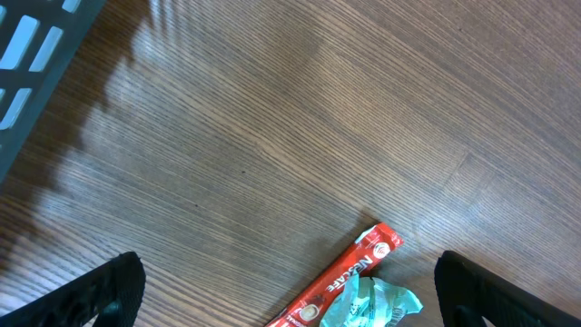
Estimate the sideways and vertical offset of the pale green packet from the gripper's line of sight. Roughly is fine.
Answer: Right: 6 cm; down: 12 cm.
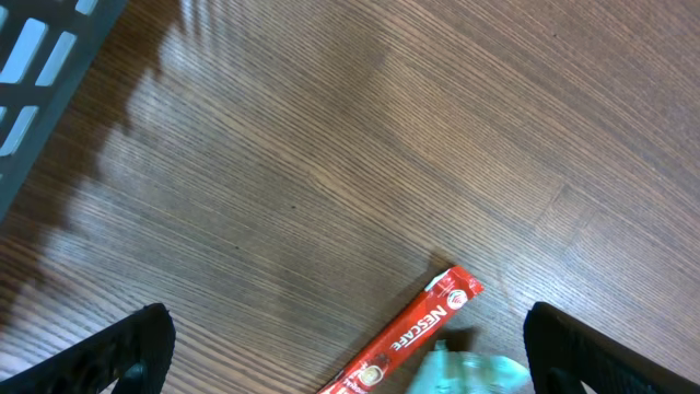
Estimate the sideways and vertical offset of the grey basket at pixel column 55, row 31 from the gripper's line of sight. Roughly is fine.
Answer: Left: 12 cm; up: 7 cm.
